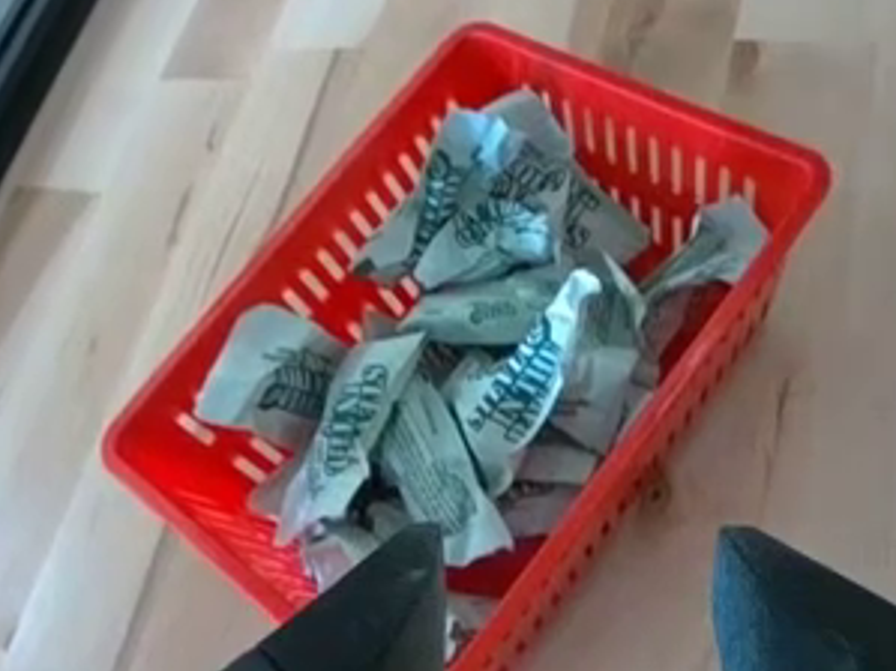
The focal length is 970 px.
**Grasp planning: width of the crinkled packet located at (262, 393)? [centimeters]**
2.9 cm

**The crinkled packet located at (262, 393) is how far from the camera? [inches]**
9.4 in

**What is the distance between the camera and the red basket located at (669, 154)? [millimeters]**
241 mm

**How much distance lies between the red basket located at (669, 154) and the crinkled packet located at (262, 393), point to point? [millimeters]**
117 mm

